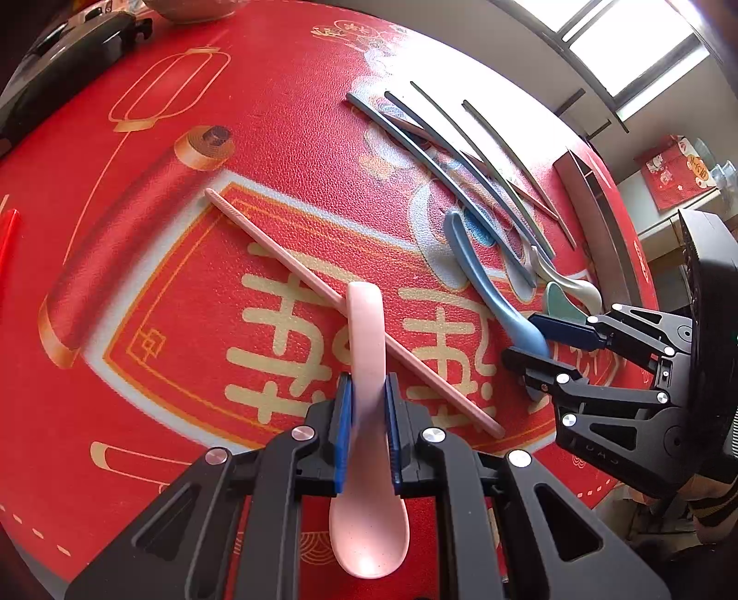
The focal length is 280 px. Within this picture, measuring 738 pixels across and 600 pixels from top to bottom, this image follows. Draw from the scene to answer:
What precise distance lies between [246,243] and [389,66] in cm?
29.3

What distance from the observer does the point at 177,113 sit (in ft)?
0.45

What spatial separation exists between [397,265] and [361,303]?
0.148ft

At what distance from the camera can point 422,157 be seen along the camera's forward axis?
197 millimetres

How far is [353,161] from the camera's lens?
174 millimetres

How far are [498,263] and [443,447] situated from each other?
163 millimetres

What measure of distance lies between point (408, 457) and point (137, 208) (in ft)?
0.58

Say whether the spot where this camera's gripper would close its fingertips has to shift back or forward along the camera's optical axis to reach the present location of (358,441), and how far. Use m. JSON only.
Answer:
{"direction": "back", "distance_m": 0.022}

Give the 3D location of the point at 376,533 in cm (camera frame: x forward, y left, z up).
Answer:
(9.9, -0.4, -10.3)

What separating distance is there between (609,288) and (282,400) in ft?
1.20

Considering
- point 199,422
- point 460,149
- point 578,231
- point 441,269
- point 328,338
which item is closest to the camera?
point 199,422

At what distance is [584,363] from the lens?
21.1cm

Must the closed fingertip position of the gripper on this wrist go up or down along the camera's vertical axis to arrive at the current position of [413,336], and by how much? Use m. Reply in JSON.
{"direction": "up", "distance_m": 0.019}

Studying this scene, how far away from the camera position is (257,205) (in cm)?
14.1

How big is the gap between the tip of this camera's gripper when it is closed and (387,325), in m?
0.03

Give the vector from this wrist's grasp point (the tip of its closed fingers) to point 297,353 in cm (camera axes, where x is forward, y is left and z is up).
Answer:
(-0.3, 3.2, 1.3)

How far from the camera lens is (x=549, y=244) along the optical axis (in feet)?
0.73

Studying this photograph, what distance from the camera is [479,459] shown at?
0.236 feet

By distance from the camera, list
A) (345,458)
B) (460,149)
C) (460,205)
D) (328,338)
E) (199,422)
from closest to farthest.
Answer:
(345,458) → (199,422) → (328,338) → (460,205) → (460,149)

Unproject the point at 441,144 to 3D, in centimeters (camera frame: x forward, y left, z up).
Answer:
(21.0, -6.4, 14.0)

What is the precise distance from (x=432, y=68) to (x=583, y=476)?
52.9 cm

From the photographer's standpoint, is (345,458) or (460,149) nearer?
(345,458)

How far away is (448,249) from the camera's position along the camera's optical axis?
0.590 ft

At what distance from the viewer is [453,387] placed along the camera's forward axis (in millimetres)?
145

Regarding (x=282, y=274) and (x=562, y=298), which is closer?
(x=282, y=274)

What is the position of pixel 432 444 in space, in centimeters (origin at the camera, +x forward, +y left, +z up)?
(7.4, -1.9, -4.0)

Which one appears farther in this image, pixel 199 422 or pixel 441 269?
pixel 441 269
